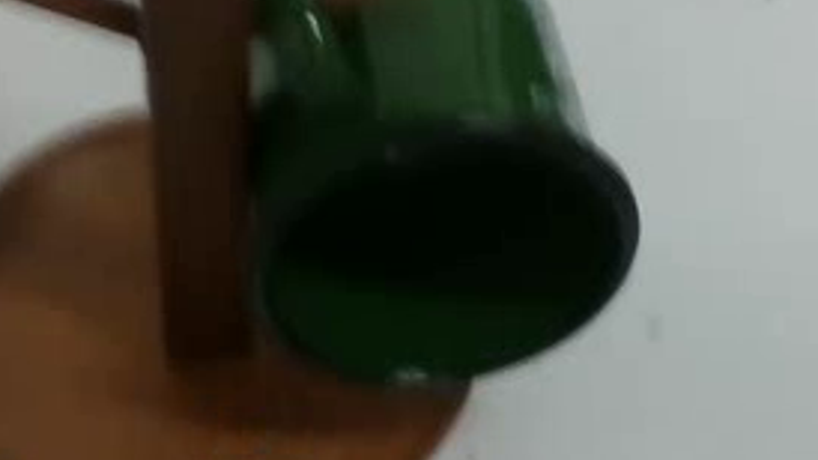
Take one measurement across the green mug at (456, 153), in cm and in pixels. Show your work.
Real size ≈ 7.6 cm
Edges: (255, 153), (601, 153)
Size in pixels = 601 - 255 = 346 px
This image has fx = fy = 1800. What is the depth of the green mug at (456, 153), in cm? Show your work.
Depth = focal length · real size / size in pixels = 1800 · 7.6 / 346 = 39.5 cm
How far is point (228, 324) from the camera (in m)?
0.46
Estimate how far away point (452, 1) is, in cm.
40.1
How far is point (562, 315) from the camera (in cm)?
42.2
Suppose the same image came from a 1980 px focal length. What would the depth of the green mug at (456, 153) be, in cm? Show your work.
Depth = focal length · real size / size in pixels = 1980 · 7.6 / 346 = 43.5 cm
